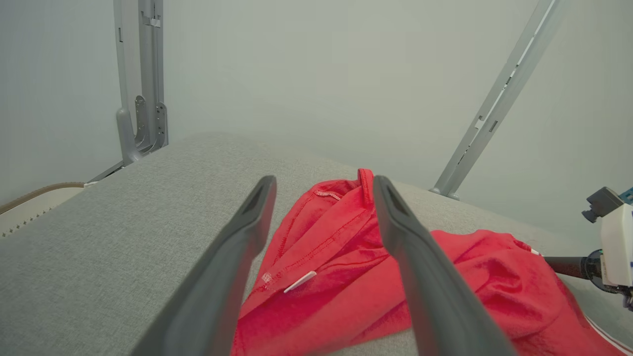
Input: Which object, the spot at (551, 200) or the spot at (156, 258), has more distance to the camera?
Output: the spot at (551, 200)
Input: From where the camera stands, is the spot at (521, 61) or the spot at (423, 290) closer?
Output: the spot at (423, 290)
Input: How far is it from the spot at (550, 285) over to the spot at (120, 62)? Use mm.
Output: 984 mm
Input: Estimate the camera's range to the spot at (550, 285). Use mm.
Output: 242 mm
Input: Depth of the spot at (351, 161) from the viewer? Use mm.
Output: 822 mm
Input: Work out how far the spot at (120, 62) is from the camera's viewpoint. Use mm.
Output: 648 mm
